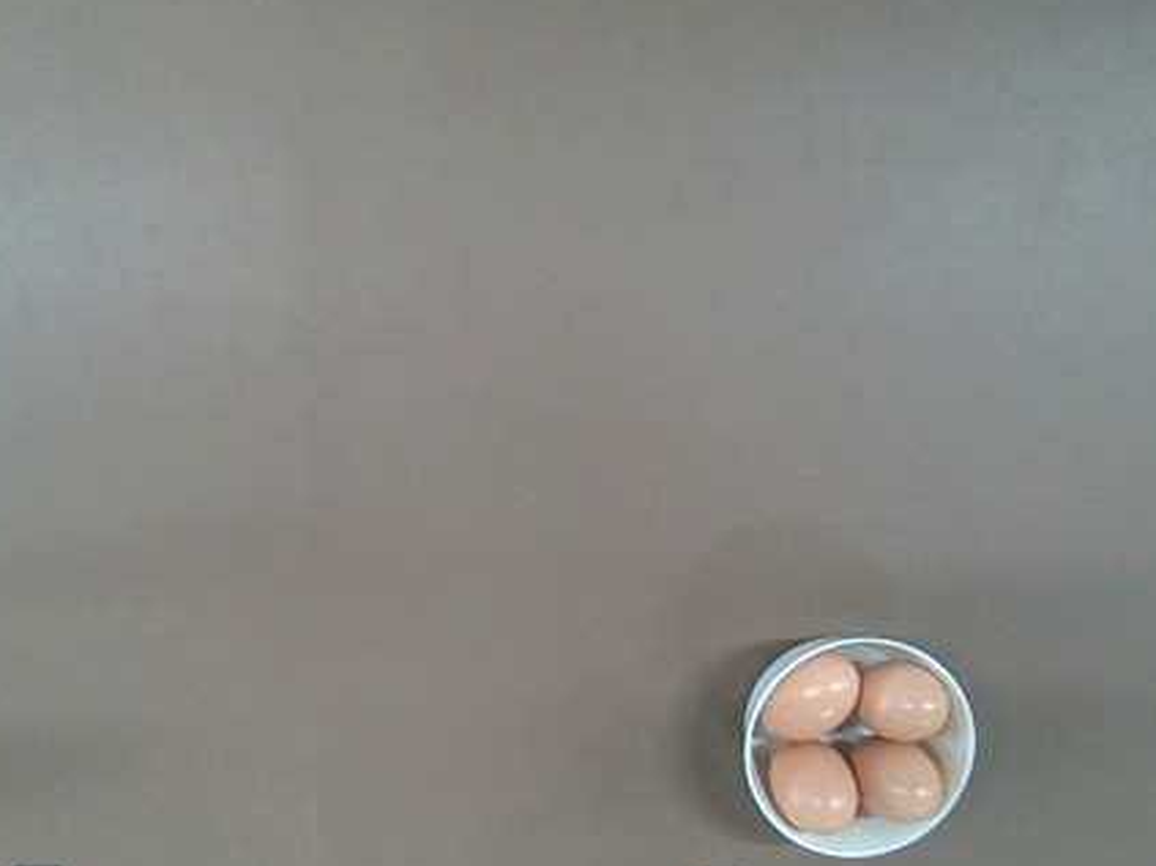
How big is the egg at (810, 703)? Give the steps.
Physical size ≈ 5.2 cm
Edges: (779, 735), (850, 664)
Apparent size = √((850 − 779)² + (735 − 664)²) = 100 px
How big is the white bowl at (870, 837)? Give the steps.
Physical size ≈ 11.7 cm
Edges: (744, 747), (974, 747)
Apparent size = 974 − 744 = 230 px
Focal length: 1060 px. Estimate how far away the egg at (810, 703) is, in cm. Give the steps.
Depth = focal length × physical size / apparent size = 1060 × 5.2 / 100 = 55.1 cm
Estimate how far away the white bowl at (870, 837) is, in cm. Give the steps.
Depth = focal length × physical size / apparent size = 1060 × 11.7 / 230 = 53.9 cm
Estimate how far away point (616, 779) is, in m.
0.593
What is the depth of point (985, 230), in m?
0.547
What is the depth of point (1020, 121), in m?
0.539
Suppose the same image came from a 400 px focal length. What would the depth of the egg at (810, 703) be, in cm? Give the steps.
Depth = focal length × physical size / apparent size = 400 × 5.2 / 100 = 20.8 cm
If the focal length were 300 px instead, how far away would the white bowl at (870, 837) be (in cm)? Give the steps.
Depth = focal length × physical size / apparent size = 300 × 11.7 / 230 = 15.3 cm
